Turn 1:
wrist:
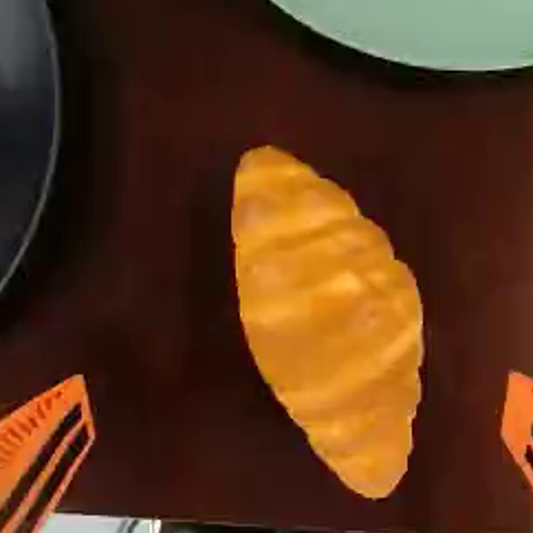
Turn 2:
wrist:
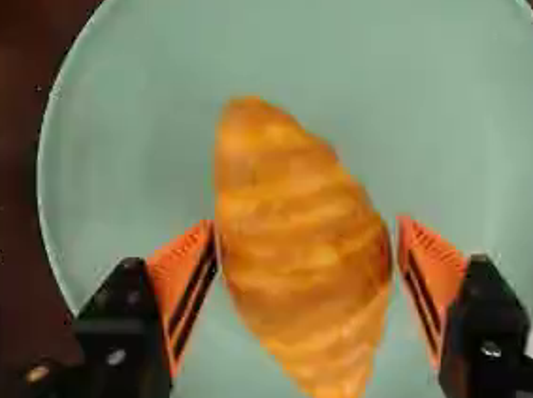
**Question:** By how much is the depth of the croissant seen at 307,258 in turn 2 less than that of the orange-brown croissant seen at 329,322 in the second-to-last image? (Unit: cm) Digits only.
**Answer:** 2.8

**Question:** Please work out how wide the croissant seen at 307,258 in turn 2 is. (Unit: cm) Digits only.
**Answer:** 6.3

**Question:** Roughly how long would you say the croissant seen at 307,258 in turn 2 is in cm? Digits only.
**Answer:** 10.9

